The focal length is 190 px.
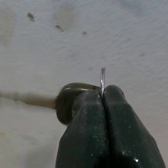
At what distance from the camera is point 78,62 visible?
0.18 m

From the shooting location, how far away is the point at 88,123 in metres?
0.07

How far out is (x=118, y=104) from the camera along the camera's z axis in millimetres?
76

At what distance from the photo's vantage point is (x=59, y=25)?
0.577ft

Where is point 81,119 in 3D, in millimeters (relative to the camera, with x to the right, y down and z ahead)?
(-1, 13, 68)

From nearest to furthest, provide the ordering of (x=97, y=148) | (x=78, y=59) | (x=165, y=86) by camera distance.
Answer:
(x=97, y=148), (x=165, y=86), (x=78, y=59)

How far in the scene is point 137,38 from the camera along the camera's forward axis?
0.481 ft

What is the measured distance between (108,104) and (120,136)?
1.9cm

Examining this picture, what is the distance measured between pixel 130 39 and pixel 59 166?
120 millimetres

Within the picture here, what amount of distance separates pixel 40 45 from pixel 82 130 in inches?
5.90

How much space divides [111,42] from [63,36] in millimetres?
48

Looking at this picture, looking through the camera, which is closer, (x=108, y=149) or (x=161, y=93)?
(x=108, y=149)

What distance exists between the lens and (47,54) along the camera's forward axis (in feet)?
0.64

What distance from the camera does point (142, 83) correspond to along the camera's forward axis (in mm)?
161

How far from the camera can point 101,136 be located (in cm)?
6.2

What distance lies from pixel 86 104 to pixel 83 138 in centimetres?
1.8

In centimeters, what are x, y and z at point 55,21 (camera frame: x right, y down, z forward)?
(-2.7, -5.8, 17.6)

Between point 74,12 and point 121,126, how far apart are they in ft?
0.41

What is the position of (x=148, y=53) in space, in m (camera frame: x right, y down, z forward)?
(0.050, -0.024, 0.148)

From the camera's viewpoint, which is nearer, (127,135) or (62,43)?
(127,135)

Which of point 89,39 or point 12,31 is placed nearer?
point 89,39

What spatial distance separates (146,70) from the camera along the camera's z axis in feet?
0.51

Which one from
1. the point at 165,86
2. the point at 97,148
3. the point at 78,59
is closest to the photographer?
the point at 97,148
